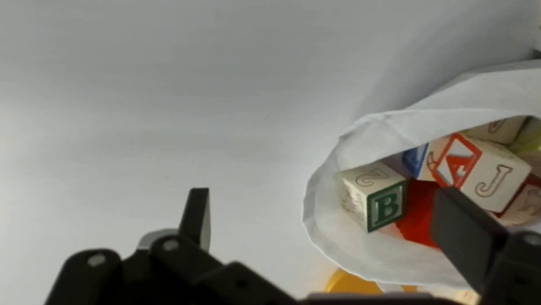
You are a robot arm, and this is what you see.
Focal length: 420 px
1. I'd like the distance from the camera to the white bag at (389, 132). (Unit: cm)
23.8
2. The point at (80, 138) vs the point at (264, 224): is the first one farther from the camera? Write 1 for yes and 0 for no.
0
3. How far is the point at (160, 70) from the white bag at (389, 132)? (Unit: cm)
13.2
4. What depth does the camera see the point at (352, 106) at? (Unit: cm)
25.7
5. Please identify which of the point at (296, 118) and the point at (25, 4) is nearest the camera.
point at (25, 4)
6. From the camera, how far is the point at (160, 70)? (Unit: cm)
22.7
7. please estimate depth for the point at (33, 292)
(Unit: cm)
29.3
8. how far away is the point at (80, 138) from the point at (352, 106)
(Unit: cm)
16.4
